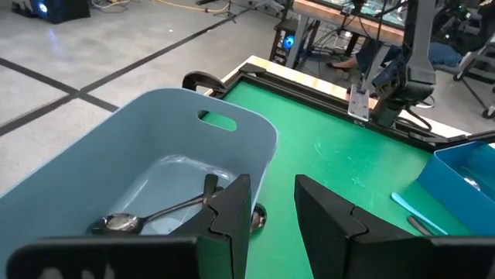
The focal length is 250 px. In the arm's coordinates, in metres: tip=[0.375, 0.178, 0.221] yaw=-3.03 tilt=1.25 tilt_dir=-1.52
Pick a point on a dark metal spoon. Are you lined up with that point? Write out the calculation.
Dark metal spoon: pixel (123, 223)
Spot straight below the gripper: below the image
Gap right in the image ≈ -0.121 m
Gap up in the image ≈ 0.092 m
Image right, in the arm's axes = (cos(yaw), sin(yaw)) = (cos(-3.03), sin(-3.03)) = (-0.994, -0.111)
Image up, in the arm's axes = (-sin(yaw), cos(yaw)) = (0.111, -0.994)
Move = gap right · image right + gap up · image up = -0.121 · (-0.994, -0.111) + 0.092 · (0.111, -0.994) = (0.130, -0.078) m
Goal = tip + move = (0.375, 0.178) + (0.130, -0.078) = (0.505, 0.100) m
Length of the move = √(0.130² + (-0.078)²) = 0.152 m
Lined up (within 0.02 m)? 0.152 ≥ 0.02, so no
